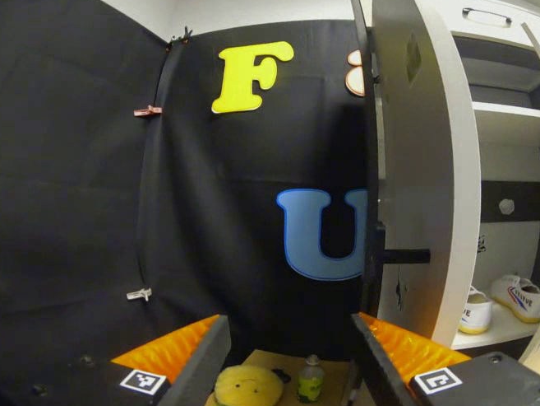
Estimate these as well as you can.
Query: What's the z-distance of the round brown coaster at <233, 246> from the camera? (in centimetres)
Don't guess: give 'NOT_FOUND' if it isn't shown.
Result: NOT_FOUND
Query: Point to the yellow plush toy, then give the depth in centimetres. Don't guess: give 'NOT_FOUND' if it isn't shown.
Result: <248, 390>, 52.4cm
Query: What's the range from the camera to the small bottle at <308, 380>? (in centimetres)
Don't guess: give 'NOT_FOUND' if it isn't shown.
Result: About 54.3cm.
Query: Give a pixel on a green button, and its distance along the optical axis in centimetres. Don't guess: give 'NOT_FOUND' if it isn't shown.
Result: NOT_FOUND
